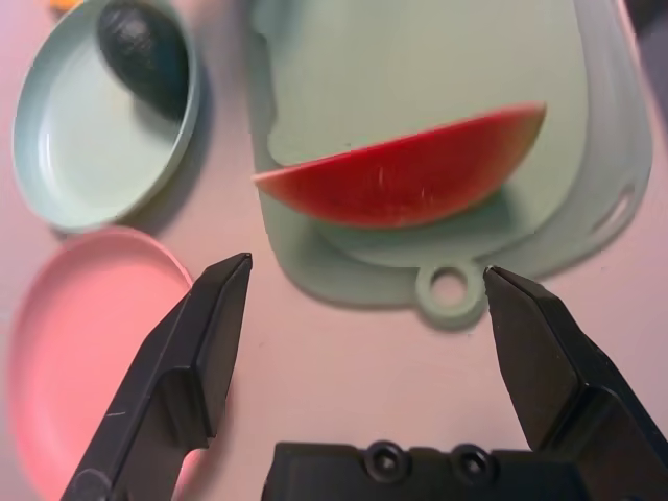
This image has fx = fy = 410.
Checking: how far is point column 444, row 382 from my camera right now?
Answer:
8.8 inches
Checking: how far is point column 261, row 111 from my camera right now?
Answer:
11.3 inches
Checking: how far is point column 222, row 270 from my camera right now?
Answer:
4.2 inches
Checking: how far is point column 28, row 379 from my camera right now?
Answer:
13.3 inches
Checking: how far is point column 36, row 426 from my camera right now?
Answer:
13.0 inches
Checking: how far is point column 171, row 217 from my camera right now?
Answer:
12.3 inches
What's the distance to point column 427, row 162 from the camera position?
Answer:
6.4 inches
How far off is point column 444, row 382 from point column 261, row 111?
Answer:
8.3 inches
